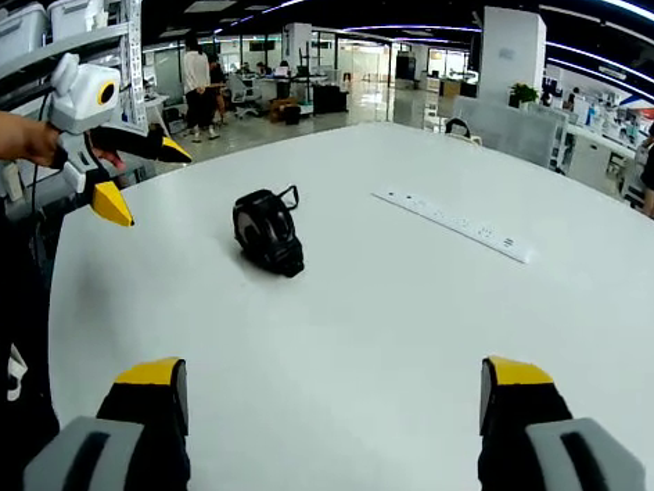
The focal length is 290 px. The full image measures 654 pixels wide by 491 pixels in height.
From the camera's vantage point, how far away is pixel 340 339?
27.1cm

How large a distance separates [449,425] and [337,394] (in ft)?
0.32

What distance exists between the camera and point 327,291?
0.33 metres

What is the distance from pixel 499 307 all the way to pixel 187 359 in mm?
336

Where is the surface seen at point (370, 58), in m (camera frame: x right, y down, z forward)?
(0.878, -3.805, 5.075)

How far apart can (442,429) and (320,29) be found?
6.60 metres

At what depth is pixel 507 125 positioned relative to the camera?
860mm

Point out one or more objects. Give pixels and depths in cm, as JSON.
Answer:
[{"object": "tape measure", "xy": [269, 230], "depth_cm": 32.0}]

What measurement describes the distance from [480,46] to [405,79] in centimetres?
173.0

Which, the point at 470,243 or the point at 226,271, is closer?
the point at 226,271

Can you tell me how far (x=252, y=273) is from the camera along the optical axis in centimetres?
35.1

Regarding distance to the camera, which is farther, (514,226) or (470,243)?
(514,226)

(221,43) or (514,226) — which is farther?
(221,43)

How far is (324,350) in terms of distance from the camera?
10.25 inches

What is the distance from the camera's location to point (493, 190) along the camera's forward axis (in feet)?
1.82

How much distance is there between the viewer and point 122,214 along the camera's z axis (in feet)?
0.62

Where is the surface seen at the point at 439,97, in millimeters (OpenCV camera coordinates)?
(2320, -3008, 5143)

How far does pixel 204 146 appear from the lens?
3.47m
